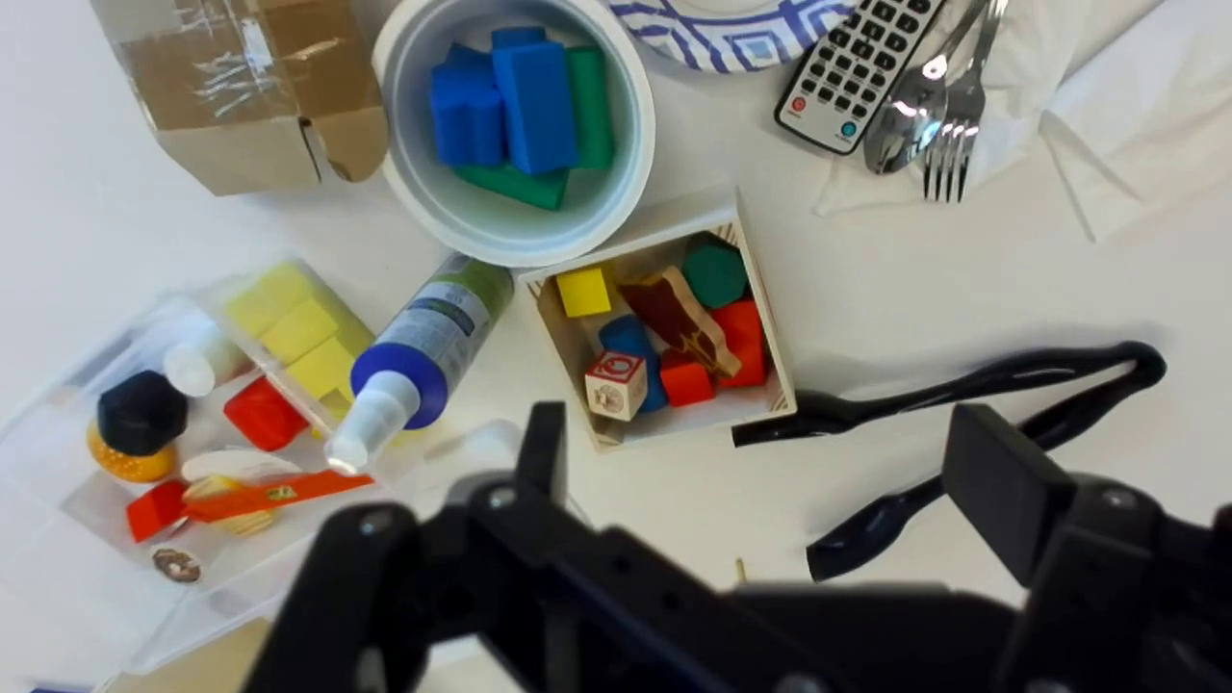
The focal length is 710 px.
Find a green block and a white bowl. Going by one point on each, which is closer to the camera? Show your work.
Green block: pixel (583, 59), depth ~ 35.0 cm
White bowl: pixel (511, 234), depth ~ 40.5 cm
Depths: 35.0 < 40.5
Closer to the camera: green block
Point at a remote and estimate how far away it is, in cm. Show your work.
Pixel: (849, 70)
Edges: (823, 38), (894, 82)
Size in pixels = sqrt((894 - 823)**2 + (82 - 38)**2) = 84 px
Actual size ~ 4.5 cm
Distance = focal length * actual size / size in pixels = 710 * 4.5 / 84 = 38.0 cm
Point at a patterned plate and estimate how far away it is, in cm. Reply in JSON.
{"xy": [725, 37], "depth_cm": 36.9}
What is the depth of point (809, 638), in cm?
8.7
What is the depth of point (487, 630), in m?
0.115
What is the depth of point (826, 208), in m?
0.431
